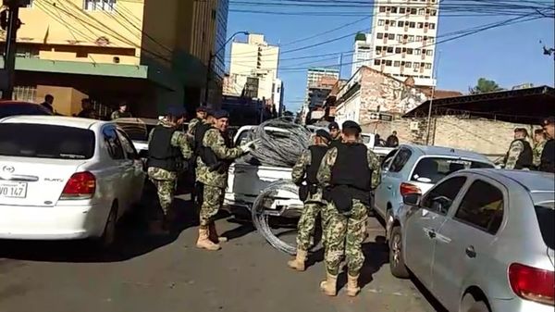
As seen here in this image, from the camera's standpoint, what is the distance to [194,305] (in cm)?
568

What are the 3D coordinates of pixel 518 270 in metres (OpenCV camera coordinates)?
(1.48, 0.71, 3.89)

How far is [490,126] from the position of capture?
34750 millimetres

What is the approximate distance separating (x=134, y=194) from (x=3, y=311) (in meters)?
3.88

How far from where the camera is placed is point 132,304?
5551 mm

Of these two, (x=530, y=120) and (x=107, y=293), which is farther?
(x=530, y=120)

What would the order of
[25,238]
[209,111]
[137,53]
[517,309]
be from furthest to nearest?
[137,53]
[209,111]
[25,238]
[517,309]

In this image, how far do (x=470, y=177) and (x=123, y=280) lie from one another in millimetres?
3473

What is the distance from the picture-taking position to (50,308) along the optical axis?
5.26m

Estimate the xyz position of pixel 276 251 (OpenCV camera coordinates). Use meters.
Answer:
(-0.02, 1.27, 8.40)

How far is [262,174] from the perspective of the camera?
9688 millimetres

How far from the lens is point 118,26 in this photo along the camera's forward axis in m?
29.9

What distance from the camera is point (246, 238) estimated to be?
9.17 metres

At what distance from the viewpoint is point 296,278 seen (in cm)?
702

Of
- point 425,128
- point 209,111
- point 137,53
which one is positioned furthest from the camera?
point 425,128

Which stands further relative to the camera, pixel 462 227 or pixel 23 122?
pixel 23 122

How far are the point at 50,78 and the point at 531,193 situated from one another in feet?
94.1

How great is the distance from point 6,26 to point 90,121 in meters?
12.0

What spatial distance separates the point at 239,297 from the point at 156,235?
10.0ft

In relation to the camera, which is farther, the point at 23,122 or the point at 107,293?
the point at 23,122

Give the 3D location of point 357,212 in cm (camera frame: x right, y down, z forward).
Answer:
(80, 56, 630)

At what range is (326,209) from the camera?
6.45m

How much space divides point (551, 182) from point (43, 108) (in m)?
10.4
